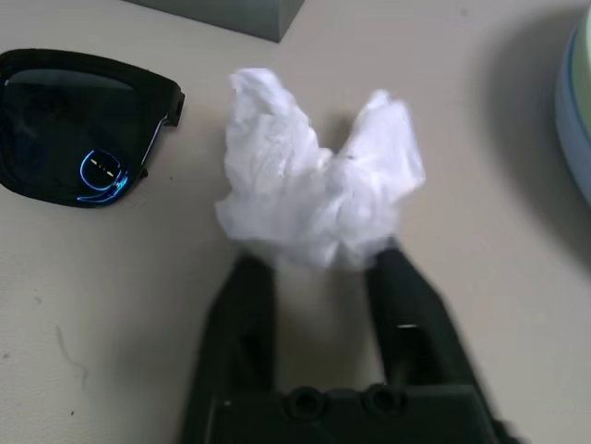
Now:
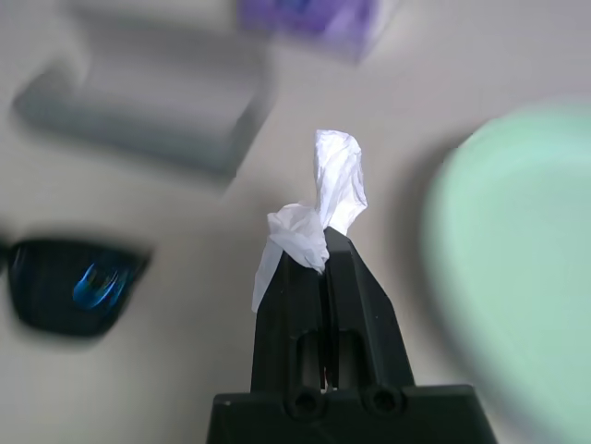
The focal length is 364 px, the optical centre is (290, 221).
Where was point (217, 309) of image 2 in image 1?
hidden
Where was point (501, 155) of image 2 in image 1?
out of view
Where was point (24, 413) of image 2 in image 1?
[36, 278]
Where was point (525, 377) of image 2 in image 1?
out of view
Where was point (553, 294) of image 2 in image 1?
out of view
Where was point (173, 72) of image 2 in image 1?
out of view
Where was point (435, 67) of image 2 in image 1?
out of view
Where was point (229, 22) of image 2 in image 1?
out of view
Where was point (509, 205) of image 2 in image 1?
out of view
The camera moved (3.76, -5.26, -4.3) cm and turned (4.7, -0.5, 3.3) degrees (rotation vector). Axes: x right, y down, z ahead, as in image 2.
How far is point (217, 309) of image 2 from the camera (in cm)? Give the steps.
Same point in image 1: hidden, so can't triangulate
Depth by eye ≈ 18.8 cm
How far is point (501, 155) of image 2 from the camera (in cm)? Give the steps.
Same point in image 1: out of view, so can't triangulate
Depth by eye ≈ 21.7 cm
